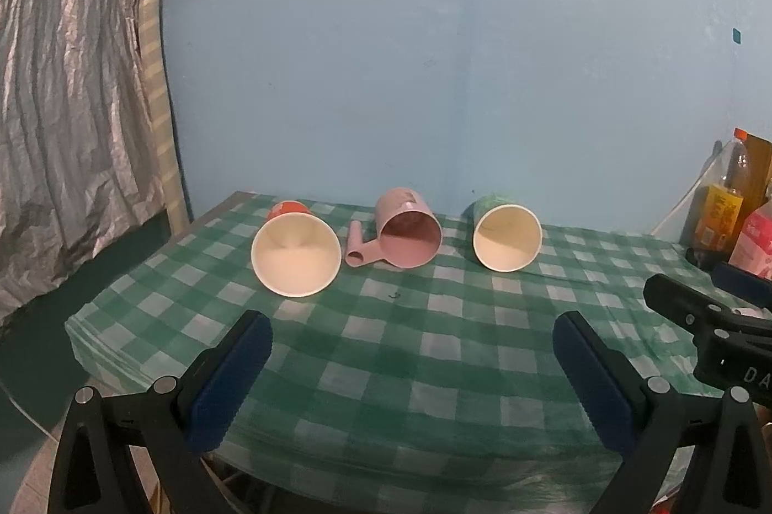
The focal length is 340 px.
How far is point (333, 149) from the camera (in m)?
0.524
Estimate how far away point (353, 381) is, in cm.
23.5
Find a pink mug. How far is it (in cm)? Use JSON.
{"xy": [408, 228], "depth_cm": 44.1}
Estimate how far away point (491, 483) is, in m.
0.161
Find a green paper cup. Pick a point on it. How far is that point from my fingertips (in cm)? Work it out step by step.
Where the fingertips would meet: pixel (409, 301), depth ≈ 13.1 cm
Green paper cup: pixel (506, 228), depth ≈ 43.8 cm
Forward = object depth - fingertip depth = 43.8 - 13.1 = 30.7 cm
Right of the fingertips ≈ 12.7 cm
Down from the fingertips ≈ -1.5 cm
Total distance = √(forward² + right² + down²) = √(30.7² + 12.7² + (-1.5)²) = 33.3 cm
